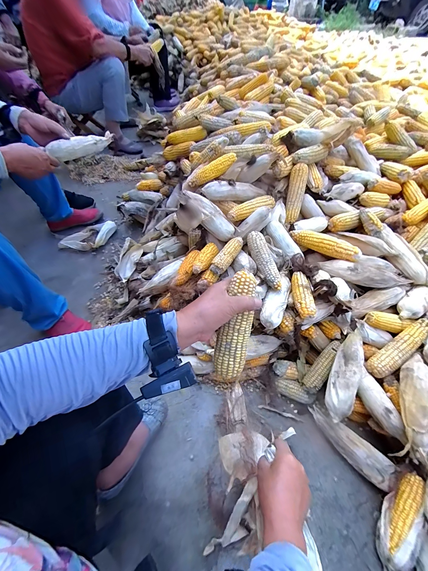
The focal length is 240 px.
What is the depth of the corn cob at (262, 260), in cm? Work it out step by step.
Endpoints: (251, 231), (277, 290)
Real span ≈ 17.6 cm
Span in the image = √((277 − 251)² + (290 − 231)²) = 64 px
Distance from the camera = focal length × real span ÷ span in the image = 240 × 17.6 ÷ 64 = 66.0 cm
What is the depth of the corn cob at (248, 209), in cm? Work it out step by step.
Endpoints: (227, 218), (274, 199)
Real span ≈ 15.5 cm
Span in the image = √((274 − 227)² + (218 − 199)²) = 51 px
Distance from the camera = focal length × real span ÷ span in the image = 240 × 15.5 ÷ 51 = 72.9 cm
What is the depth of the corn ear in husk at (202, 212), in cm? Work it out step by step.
Endpoints: (178, 210), (234, 234)
Real span ≈ 18.2 cm
Span in the image = √((234 − 178)² + (234 − 210)²) = 61 px
Distance from the camera = focal length × real span ÷ span in the image = 240 × 18.2 ÷ 61 = 71.6 cm
